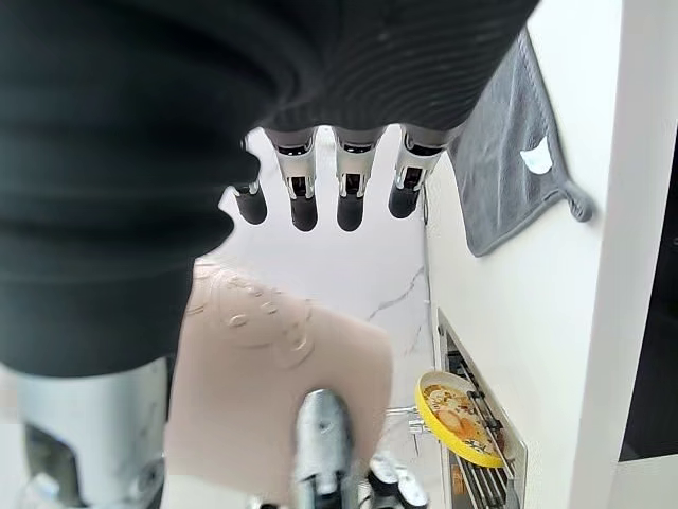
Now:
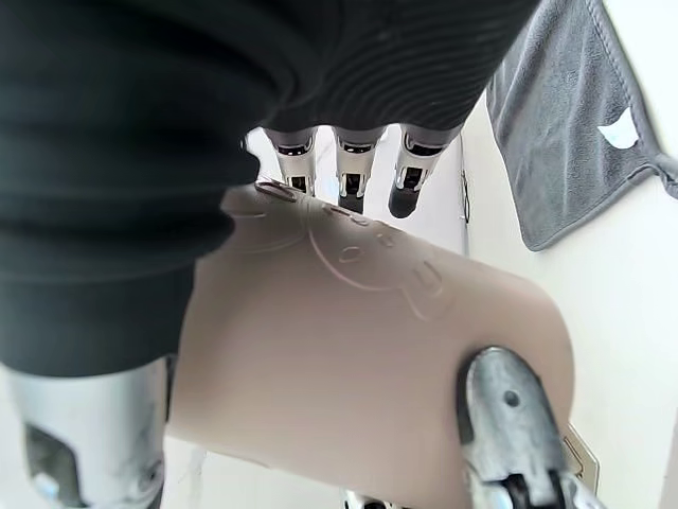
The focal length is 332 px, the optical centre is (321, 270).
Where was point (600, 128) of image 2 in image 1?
[522, 154]
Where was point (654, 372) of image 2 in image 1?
[563, 370]
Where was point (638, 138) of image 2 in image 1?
[552, 165]
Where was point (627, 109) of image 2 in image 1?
[544, 138]
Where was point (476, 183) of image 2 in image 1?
[433, 188]
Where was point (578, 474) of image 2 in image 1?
[512, 458]
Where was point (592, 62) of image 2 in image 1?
[520, 89]
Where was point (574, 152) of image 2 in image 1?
[506, 170]
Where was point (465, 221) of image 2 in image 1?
[424, 222]
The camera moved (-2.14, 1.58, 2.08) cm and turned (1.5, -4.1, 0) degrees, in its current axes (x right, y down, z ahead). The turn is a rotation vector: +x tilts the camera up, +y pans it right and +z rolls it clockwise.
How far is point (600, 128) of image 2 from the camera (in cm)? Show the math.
Same point in image 1: (522, 154)
Lens distortion: small
Without the rotation = (522, 154) rotated by (-1.5, 4.1, 0) degrees = (554, 158)
Parallax in x = 554 - 600 = -46 px
Pixels from centre = 554 - 321 = 233 px
Depth = (focal length * move right - pixels from centre * move ahead) / parallax = (332 * (-2.14) - 233 * 2.08) / (-46) = (-710.48 - 484.64) / (-46) = -1195.12 / (-46) = 26.0 cm
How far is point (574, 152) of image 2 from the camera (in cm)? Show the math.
Same point in image 1: (506, 170)
Lens distortion: small
Without the rotation = (506, 170) rotated by (-1.5, 4.1, 0) degrees = (537, 175)
Parallax in x = 537 - 574 = -37 px
Pixels from centre = 537 - 321 = 216 px
Depth = (focal length * move right - pixels from centre * move ahead) / parallax = (332 * (-2.14) - 216 * 2.08) / (-37) = (-710.48 - 449.28) / (-37) = -1159.76 / (-37) = 31.3 cm
